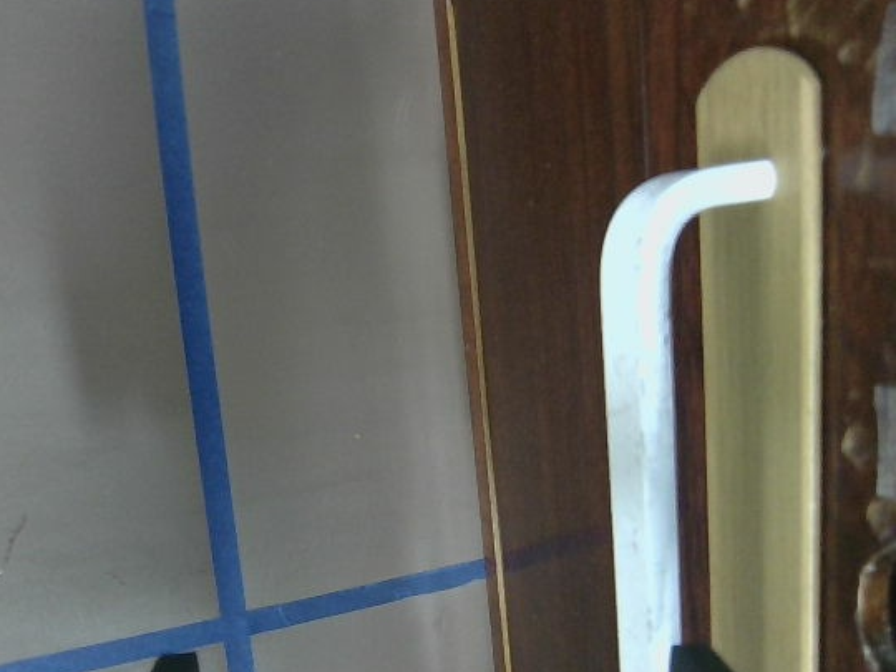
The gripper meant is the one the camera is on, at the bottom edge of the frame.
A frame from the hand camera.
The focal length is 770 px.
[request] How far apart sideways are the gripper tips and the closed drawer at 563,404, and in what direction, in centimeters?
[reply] Should be 4.8 centimeters right.
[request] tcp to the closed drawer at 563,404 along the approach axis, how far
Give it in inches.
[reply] 3.5 inches forward.
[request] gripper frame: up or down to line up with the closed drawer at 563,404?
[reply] Go up.
